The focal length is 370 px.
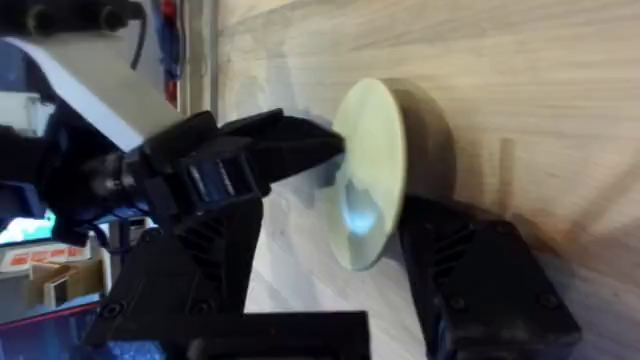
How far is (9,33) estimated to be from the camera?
0.223m

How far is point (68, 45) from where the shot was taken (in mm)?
247

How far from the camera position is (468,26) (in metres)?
0.178

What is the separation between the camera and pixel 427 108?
0.201 meters

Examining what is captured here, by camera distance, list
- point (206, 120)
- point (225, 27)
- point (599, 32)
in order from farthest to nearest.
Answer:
point (225, 27), point (206, 120), point (599, 32)

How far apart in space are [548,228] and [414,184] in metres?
0.074

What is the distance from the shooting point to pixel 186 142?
25.8cm

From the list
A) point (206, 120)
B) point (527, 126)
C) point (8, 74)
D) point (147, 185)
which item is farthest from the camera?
point (8, 74)

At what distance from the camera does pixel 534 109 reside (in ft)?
0.504

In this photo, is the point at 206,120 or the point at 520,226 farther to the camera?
the point at 206,120

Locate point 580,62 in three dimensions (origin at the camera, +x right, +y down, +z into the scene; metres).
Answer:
(0.097, -0.043, 0.139)

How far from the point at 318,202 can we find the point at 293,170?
0.068m

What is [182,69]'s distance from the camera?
1.593 feet

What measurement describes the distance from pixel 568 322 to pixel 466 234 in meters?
0.053

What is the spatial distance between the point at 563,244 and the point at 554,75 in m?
0.068

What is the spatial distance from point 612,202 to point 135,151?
0.249m

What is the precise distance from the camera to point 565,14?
14.2 centimetres

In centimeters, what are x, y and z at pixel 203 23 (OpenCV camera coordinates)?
(-16.4, -20.5, 49.5)

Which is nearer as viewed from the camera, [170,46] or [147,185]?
[147,185]

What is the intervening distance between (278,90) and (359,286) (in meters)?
0.195

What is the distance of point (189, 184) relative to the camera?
0.782 feet

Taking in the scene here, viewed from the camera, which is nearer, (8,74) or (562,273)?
(562,273)

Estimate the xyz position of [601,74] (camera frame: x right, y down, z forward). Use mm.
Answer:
(101, -37, 133)
